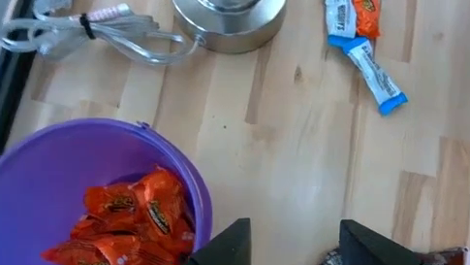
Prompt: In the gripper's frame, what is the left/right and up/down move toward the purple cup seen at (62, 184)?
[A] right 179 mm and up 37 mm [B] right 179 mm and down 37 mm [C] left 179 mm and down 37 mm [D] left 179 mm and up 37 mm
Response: C

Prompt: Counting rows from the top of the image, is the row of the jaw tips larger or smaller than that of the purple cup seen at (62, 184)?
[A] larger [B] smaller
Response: A

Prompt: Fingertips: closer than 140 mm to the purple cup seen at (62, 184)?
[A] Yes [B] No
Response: B

